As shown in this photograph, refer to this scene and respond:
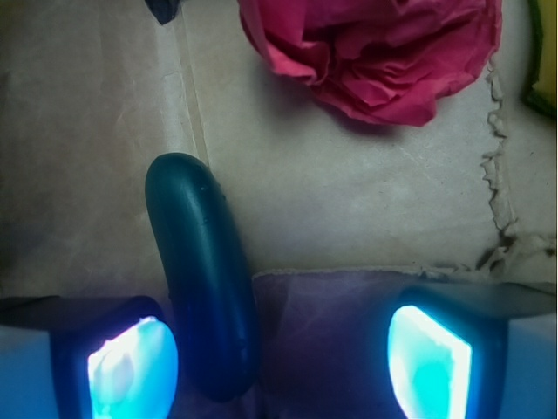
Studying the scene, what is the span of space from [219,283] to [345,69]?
0.213ft

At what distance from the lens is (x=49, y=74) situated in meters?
0.077

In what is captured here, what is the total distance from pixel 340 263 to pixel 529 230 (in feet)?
0.186

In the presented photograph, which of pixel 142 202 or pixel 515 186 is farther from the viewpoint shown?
pixel 142 202

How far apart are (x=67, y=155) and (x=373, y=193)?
9.4cm

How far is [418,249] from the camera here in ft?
0.286

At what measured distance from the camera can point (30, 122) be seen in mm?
76

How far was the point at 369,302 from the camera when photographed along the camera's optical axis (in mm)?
88

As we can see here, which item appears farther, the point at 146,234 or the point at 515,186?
the point at 146,234

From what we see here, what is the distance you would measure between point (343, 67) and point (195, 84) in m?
0.056

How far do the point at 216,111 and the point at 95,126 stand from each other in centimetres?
4.0

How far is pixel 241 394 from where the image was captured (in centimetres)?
8.4

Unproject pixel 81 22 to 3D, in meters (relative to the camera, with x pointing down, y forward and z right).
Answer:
(-0.061, 0.084, -0.058)

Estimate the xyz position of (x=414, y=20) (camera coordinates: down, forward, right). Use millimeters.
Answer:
(-35, 49, 27)

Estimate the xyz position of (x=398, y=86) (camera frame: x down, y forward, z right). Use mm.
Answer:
(-29, 65, 31)

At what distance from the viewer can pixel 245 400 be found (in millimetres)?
105

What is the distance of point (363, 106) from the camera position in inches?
2.87

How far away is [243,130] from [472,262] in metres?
0.083

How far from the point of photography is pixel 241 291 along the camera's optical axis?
8.5cm

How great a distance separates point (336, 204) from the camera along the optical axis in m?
0.092
